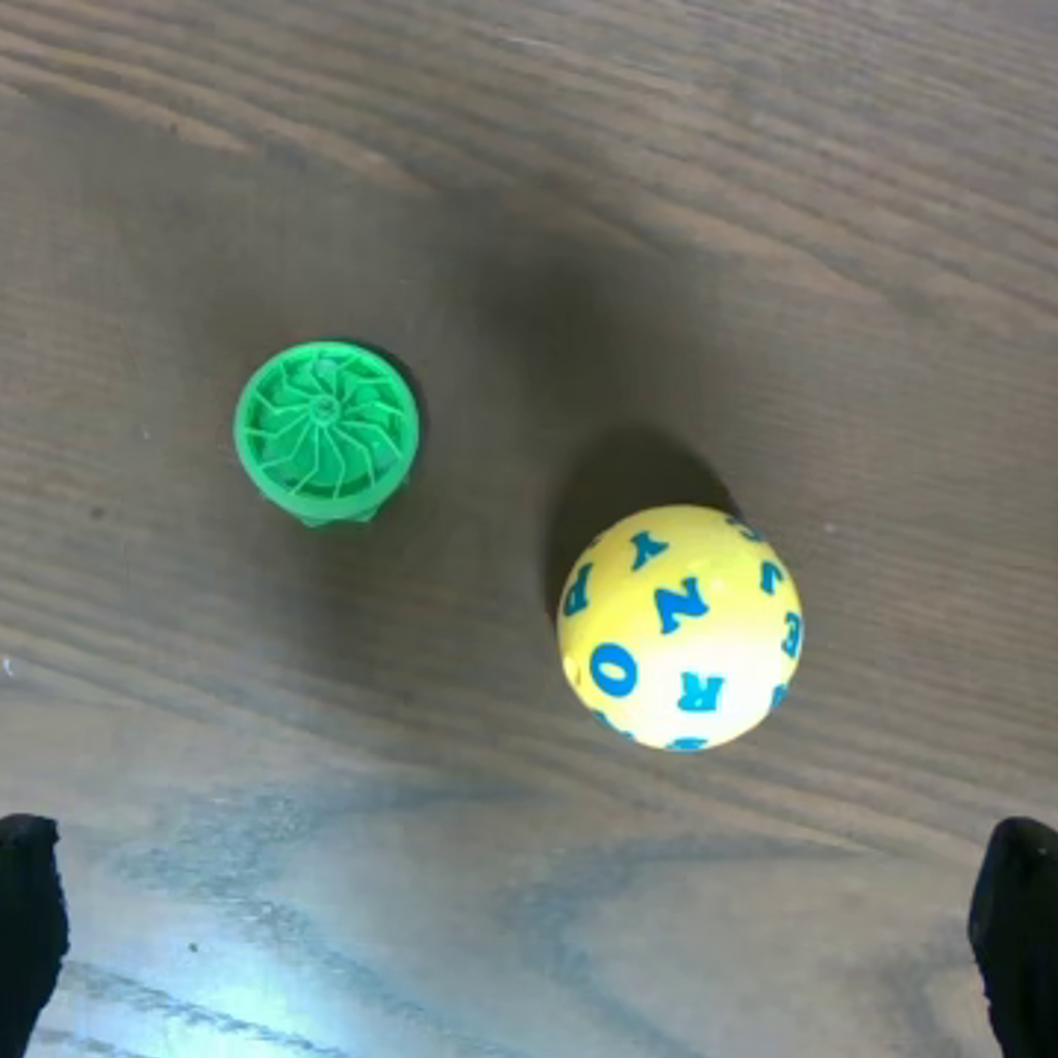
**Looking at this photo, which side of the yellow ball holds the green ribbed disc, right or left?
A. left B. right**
A

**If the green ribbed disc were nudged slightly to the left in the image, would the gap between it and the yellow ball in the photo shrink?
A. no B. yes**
A

